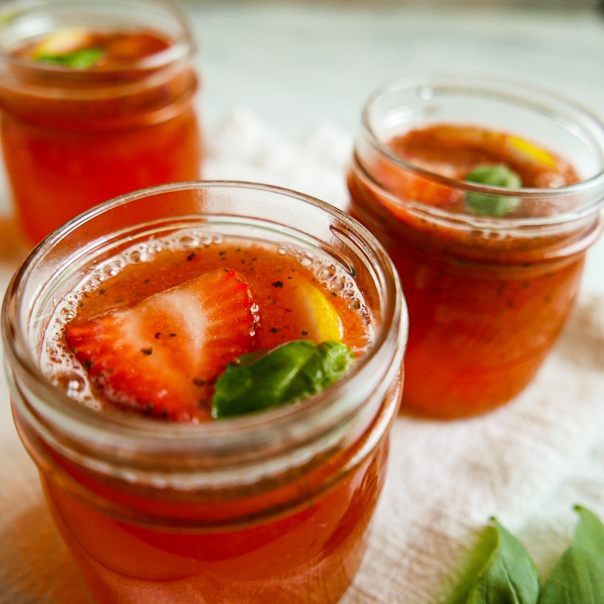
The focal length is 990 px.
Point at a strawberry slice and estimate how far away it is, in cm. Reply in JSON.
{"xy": [168, 345], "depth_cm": 16.7}
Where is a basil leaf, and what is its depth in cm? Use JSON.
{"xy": [280, 376], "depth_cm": 15.2}
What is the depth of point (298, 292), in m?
0.179
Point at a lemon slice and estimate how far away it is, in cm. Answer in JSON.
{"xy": [319, 313], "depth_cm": 17.3}
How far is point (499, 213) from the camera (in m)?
0.200
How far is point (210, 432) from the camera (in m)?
0.141
